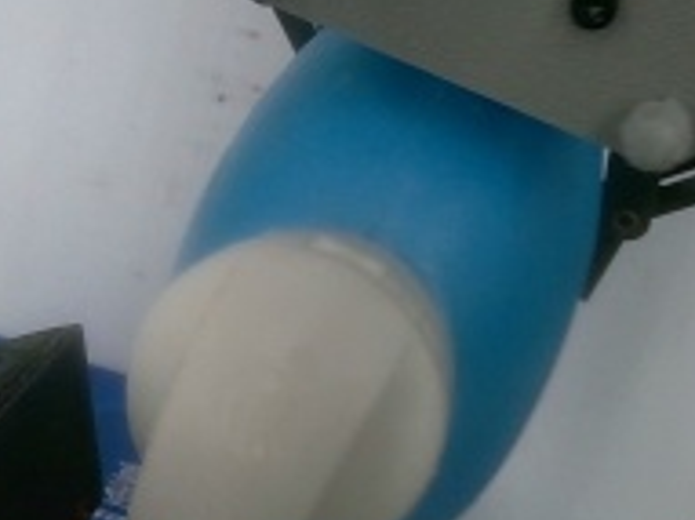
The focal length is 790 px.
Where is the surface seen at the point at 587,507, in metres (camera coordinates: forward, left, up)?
(0.392, -0.122, -0.126)

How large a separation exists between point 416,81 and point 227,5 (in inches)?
11.95

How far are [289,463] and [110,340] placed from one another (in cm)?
35.6

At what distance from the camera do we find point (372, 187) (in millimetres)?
81

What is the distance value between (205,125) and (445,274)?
30.4 centimetres

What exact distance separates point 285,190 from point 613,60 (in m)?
0.03

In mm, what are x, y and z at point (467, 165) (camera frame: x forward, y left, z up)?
(82, -12, 10)

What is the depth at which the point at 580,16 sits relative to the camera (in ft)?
0.22

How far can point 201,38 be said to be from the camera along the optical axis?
1.214ft

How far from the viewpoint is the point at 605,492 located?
0.39 m

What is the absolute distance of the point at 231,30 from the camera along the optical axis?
1.209 ft

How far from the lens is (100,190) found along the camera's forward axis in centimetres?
38.7

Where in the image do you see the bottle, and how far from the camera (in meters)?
(420,216), 0.083 meters

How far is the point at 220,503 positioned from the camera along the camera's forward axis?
6.2 centimetres

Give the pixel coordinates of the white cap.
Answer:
(296, 416)

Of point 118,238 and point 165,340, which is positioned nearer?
point 165,340

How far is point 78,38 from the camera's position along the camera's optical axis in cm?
37.6

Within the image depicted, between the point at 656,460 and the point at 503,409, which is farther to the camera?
the point at 656,460

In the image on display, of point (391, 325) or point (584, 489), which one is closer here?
point (391, 325)
